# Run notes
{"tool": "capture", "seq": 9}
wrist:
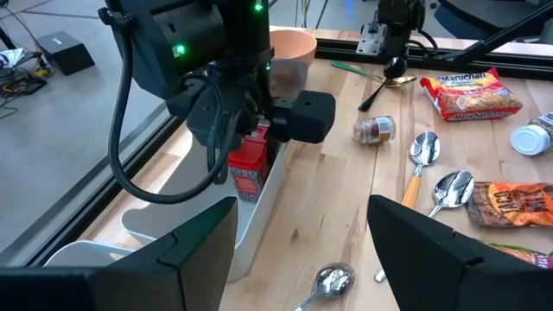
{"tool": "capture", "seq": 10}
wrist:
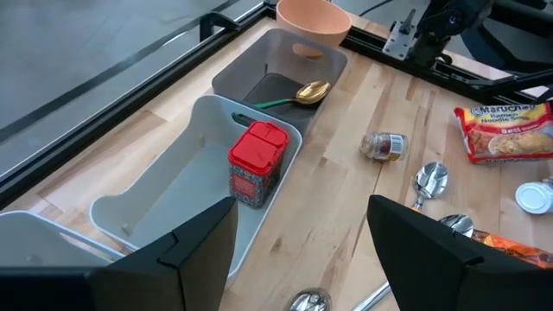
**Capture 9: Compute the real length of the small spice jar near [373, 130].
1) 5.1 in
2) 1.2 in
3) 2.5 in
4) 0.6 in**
3

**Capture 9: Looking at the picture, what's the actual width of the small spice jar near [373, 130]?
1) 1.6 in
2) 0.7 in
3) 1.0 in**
1

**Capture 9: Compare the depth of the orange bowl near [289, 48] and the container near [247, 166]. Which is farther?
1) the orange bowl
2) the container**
1

